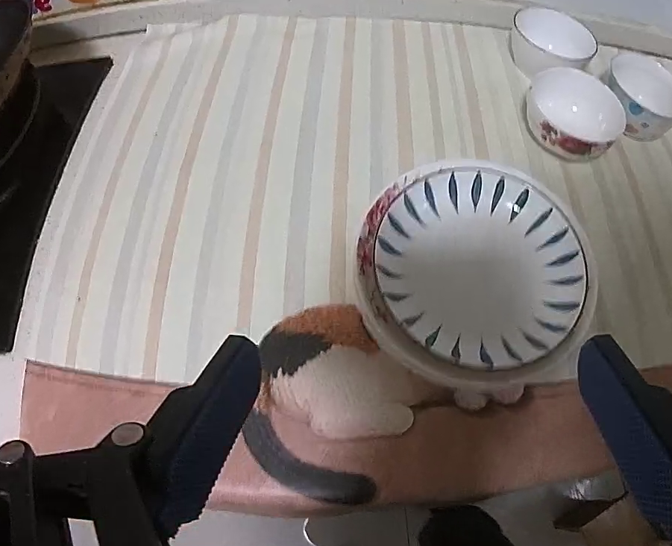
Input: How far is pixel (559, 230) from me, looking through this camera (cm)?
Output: 36.5 cm
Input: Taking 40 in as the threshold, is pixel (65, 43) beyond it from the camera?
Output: no
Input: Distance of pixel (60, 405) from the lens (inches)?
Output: 13.7 in
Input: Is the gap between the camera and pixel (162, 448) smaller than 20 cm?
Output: yes
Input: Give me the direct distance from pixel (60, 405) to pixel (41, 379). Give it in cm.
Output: 3.3 cm
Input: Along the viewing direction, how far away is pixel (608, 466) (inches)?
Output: 12.5 in
